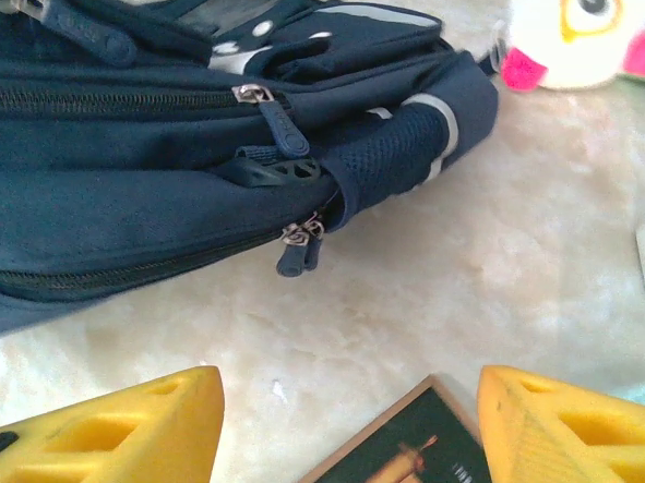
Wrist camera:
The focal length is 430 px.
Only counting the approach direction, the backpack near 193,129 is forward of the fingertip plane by 9.7 cm.
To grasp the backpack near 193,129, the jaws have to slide left.
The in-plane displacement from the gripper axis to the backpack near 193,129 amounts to 6.0 cm to the left and 3.4 cm up.
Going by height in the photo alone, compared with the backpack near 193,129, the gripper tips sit lower.
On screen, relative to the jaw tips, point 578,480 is lower.
